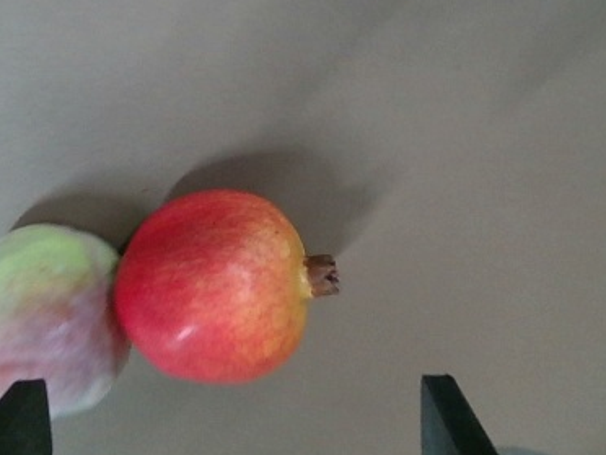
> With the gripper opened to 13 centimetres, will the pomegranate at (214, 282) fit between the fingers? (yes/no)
Yes
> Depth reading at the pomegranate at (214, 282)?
About 22 centimetres
